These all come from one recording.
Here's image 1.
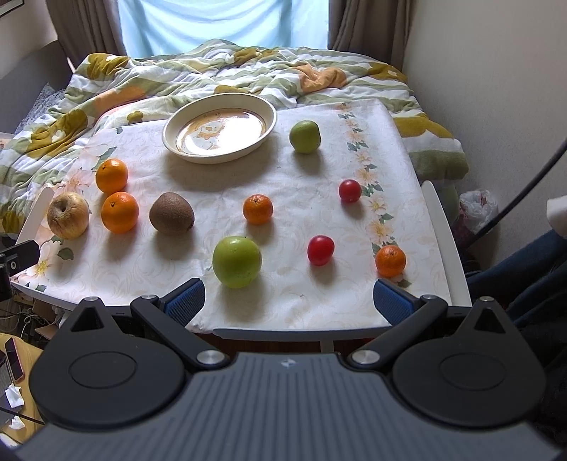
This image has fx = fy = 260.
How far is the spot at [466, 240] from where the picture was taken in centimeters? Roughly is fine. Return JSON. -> {"estimate_cm": 69}
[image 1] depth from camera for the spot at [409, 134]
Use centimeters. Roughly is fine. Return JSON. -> {"estimate_cm": 60}
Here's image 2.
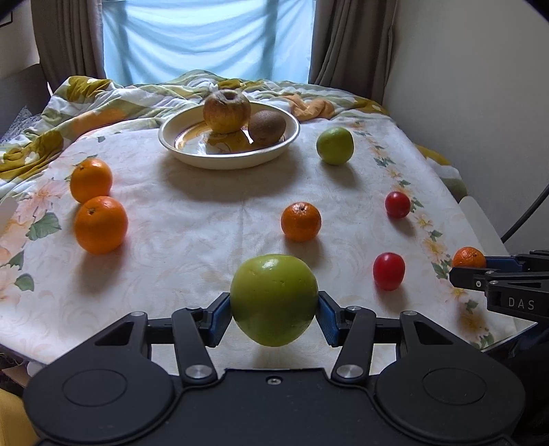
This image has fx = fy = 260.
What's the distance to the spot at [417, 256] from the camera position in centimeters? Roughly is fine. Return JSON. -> {"estimate_cm": 23}
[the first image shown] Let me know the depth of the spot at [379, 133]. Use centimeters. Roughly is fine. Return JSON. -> {"estimate_cm": 43}
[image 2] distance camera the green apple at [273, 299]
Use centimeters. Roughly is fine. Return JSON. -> {"estimate_cm": 12}
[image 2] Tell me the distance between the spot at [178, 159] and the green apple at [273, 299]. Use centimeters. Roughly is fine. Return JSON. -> {"estimate_cm": 26}
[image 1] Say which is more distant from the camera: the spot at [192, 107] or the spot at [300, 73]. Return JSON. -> {"estimate": "spot at [300, 73]"}
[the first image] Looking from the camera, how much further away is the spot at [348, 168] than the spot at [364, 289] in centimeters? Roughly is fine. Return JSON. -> {"estimate_cm": 11}
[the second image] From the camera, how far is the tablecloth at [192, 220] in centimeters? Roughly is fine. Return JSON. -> {"estimate_cm": 24}
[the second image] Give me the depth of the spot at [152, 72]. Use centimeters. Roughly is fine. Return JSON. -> {"estimate_cm": 119}
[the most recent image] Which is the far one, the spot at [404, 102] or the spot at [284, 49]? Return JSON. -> {"estimate": "spot at [284, 49]"}
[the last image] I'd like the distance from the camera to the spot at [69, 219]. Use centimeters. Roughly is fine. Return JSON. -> {"estimate_cm": 23}
